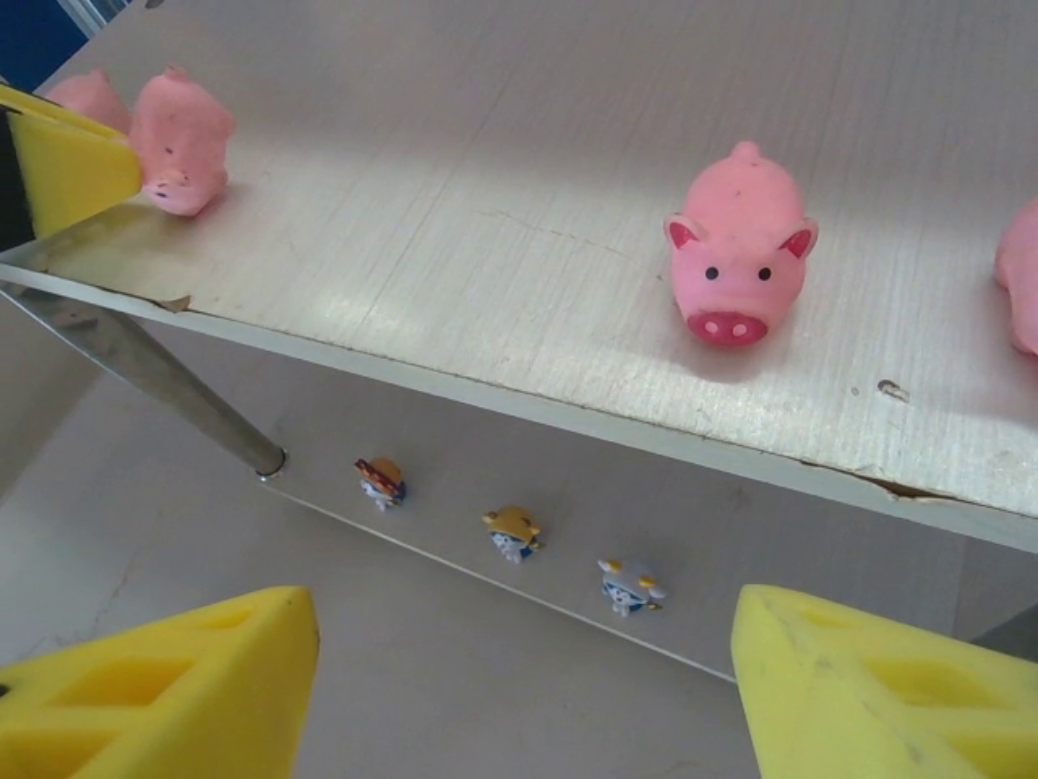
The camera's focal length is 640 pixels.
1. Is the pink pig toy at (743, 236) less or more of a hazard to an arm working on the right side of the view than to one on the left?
More.
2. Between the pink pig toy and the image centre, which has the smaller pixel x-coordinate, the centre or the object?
The centre.
